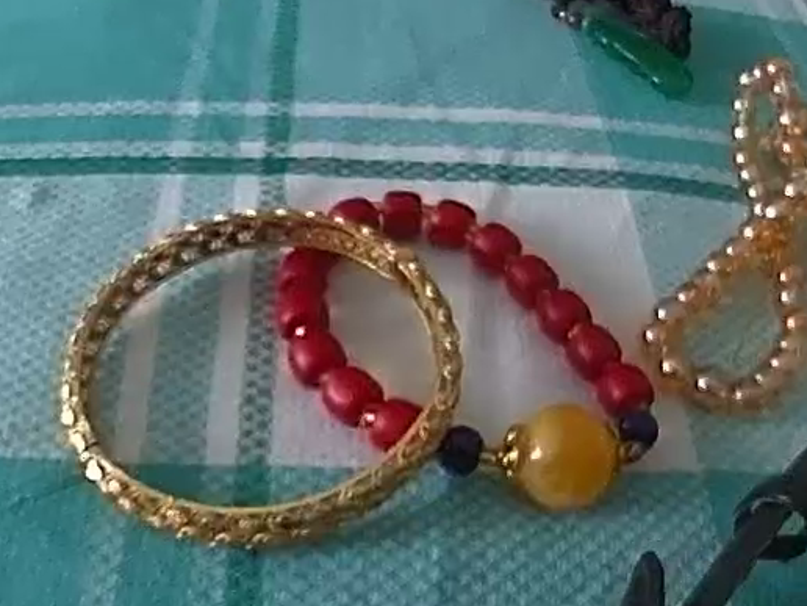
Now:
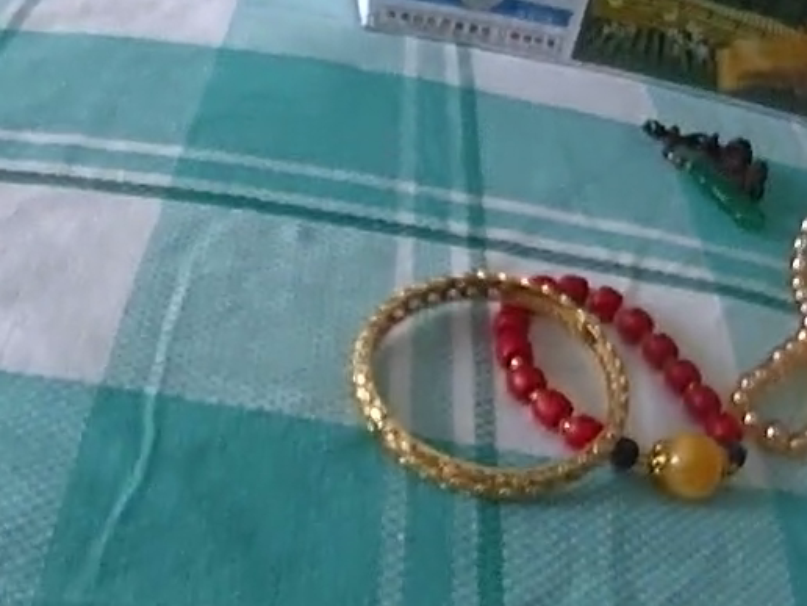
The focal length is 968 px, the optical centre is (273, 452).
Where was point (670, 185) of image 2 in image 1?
[560, 52]
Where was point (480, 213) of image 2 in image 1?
[285, 126]
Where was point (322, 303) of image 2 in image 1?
[46, 285]
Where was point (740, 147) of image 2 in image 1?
out of view
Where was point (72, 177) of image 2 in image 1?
out of view
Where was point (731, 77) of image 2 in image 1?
out of view
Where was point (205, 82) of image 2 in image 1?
out of view
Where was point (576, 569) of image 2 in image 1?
out of view
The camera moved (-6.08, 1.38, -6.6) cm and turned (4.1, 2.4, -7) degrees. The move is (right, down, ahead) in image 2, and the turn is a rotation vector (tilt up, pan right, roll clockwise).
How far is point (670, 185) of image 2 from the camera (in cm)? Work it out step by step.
Match in image 1: (560, 52)
Lens distortion: too large to triangulate
Depth ≈ 31.0 cm
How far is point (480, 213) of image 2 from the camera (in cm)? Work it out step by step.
Match in image 1: (285, 126)
Lens distortion: too large to triangulate
Depth ≈ 28.3 cm
